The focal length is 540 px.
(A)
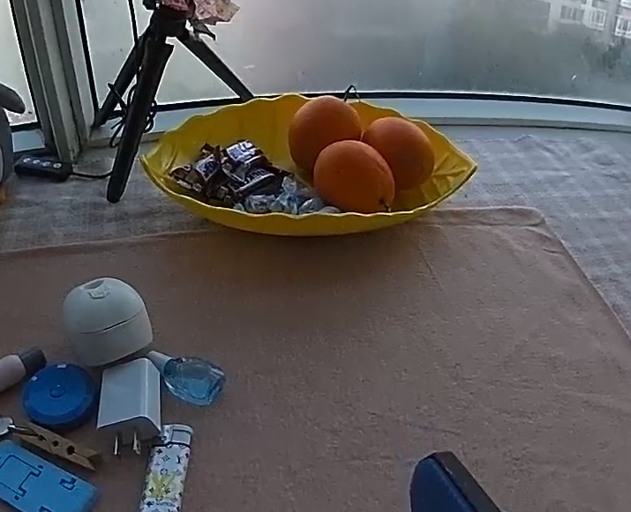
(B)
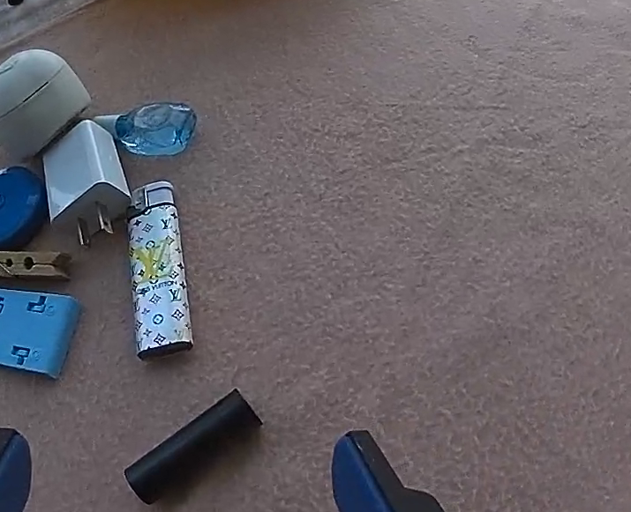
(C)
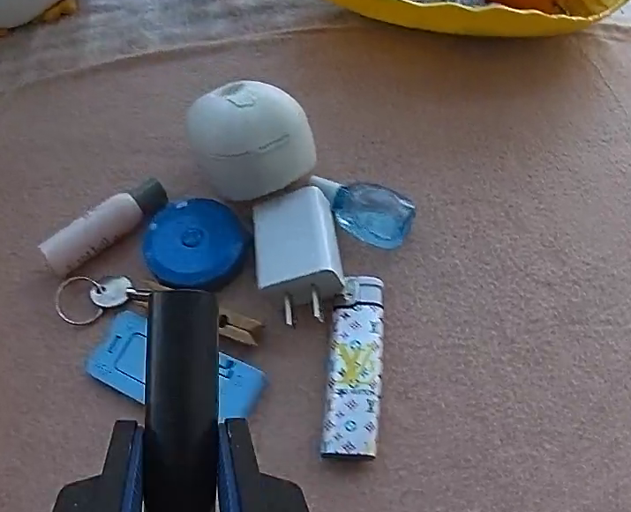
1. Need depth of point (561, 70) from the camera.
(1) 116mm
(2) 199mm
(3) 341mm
(3)
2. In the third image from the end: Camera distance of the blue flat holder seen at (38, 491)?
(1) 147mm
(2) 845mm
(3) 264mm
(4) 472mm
(3)
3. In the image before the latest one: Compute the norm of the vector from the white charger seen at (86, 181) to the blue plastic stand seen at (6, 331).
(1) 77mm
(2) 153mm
(1)
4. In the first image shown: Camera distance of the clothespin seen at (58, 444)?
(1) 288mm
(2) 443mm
(1)
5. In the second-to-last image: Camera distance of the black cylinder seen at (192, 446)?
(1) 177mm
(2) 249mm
(1)
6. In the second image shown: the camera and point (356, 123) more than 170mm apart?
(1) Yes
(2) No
(1)
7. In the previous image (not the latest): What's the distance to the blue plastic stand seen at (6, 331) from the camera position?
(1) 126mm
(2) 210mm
(2)
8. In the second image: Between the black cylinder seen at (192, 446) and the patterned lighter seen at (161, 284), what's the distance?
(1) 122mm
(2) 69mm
(2)
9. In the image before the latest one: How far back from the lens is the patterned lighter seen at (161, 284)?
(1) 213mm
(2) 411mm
(1)
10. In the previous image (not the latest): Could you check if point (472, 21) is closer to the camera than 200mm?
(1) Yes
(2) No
(2)
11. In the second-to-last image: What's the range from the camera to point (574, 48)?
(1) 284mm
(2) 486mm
(1)
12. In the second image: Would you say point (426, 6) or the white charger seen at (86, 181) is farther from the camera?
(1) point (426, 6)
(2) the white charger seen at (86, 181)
(1)
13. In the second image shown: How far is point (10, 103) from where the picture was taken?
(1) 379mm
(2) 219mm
(2)
